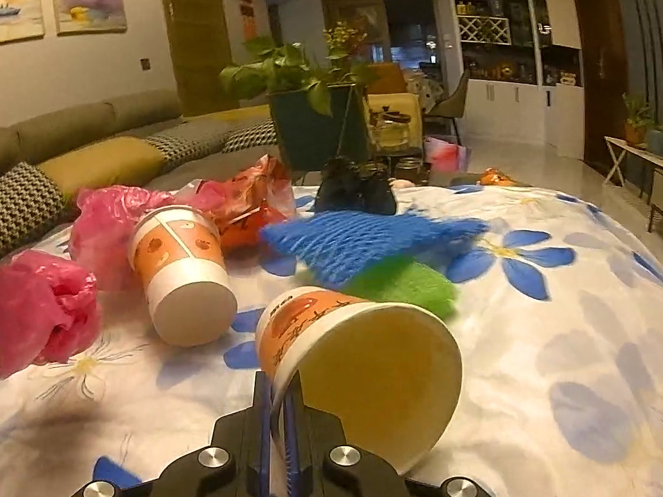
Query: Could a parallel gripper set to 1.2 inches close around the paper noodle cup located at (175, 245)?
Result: No.
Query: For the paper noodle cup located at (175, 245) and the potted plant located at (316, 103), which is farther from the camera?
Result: The potted plant.
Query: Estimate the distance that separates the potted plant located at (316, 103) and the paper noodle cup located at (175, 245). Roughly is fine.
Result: Approximately 40 centimeters.
